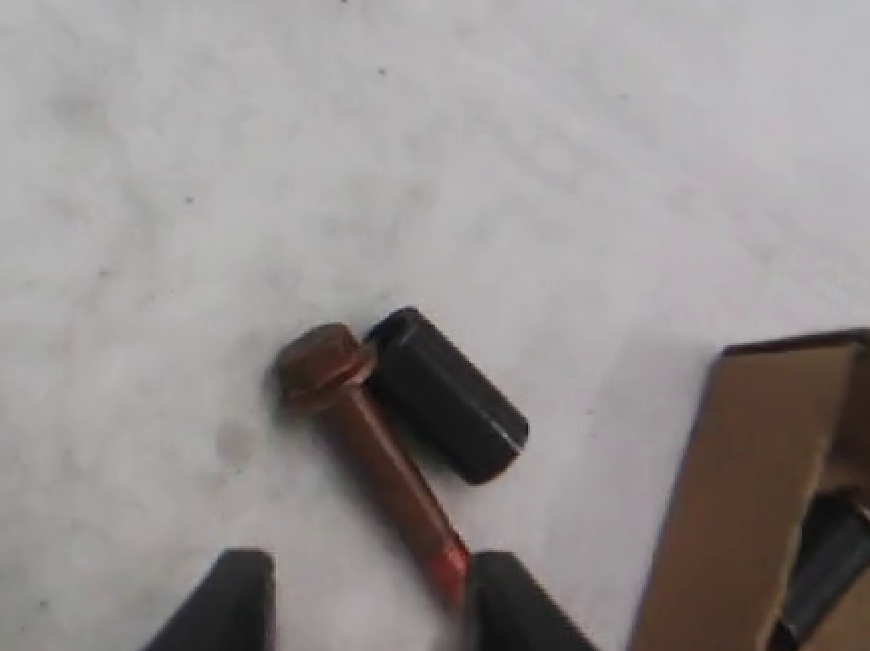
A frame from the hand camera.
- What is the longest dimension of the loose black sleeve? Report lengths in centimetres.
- 3.7 centimeters.
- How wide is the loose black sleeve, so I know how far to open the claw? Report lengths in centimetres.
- 1.7 centimeters.
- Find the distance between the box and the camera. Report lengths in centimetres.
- 20.5 centimeters.
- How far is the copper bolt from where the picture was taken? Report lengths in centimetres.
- 17.8 centimeters.
